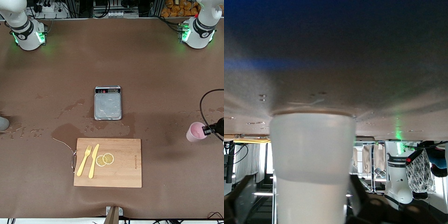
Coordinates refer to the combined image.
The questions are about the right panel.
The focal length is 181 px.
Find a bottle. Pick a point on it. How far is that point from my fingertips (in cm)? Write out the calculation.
Where the fingertips would meet: at (301, 178), depth ~ 16.4 cm
Bottle: at (312, 154), depth ~ 11.5 cm
Forward = object depth - fingertip depth = 11.5 - 16.4 = -4.9 cm
Right of the fingertips ~ 1.0 cm
Down from the fingertips ~ -3.3 cm
Straight-line distance = sqrt(forward**2 + right**2 + down**2) = sqrt((-4.9)**2 + 1.0**2 + (-3.3)**2) = 6.0 cm
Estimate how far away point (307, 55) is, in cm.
4.4
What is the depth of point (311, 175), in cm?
11.5
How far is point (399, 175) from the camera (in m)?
1.167
